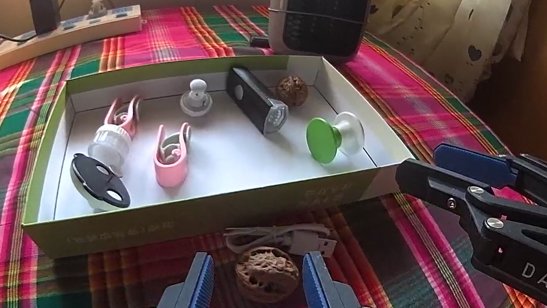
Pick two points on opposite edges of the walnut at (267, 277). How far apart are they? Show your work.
Physical size ≈ 2.7 cm
Opposite edges: (267, 246), (267, 303)
Size in pixels = 303 − 246 = 57 px
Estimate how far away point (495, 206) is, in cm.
8.4
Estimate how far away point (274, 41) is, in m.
0.300
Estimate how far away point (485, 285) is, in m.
0.155
